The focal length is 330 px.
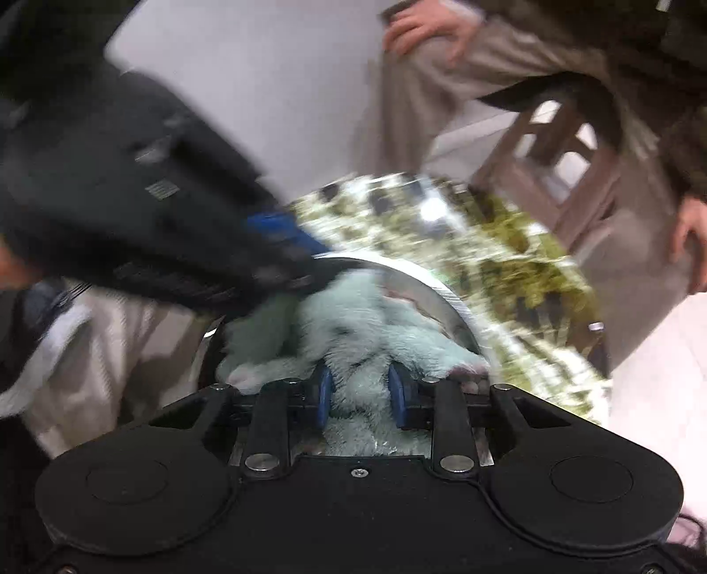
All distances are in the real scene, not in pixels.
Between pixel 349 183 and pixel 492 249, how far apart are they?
0.423ft

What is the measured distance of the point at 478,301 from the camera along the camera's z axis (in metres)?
0.227

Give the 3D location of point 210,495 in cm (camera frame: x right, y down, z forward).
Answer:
(-2.6, 3.6, 4.5)

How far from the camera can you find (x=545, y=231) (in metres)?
0.252

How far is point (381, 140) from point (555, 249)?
467 mm

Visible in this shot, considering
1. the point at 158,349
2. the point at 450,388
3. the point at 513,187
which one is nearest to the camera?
the point at 450,388

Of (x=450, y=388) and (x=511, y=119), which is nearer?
(x=450, y=388)

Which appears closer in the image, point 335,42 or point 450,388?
point 450,388

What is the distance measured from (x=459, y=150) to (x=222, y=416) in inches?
42.19

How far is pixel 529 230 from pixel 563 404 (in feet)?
0.474

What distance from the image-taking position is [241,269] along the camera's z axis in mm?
87

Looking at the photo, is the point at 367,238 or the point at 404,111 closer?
the point at 367,238

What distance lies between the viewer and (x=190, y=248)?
73mm

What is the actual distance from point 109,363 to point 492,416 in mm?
346

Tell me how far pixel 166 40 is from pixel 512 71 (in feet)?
1.895

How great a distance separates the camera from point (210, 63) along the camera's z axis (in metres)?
0.427

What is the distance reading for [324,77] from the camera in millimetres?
589

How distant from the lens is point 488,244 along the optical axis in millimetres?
246

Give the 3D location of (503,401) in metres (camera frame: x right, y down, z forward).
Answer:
(0.039, 0.031, 0.081)

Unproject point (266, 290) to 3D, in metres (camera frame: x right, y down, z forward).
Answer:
(-0.028, 0.001, 0.098)

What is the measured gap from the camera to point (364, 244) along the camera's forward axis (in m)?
0.244

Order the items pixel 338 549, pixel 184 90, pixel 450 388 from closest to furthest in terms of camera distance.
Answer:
1. pixel 338 549
2. pixel 450 388
3. pixel 184 90

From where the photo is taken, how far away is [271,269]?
0.324ft
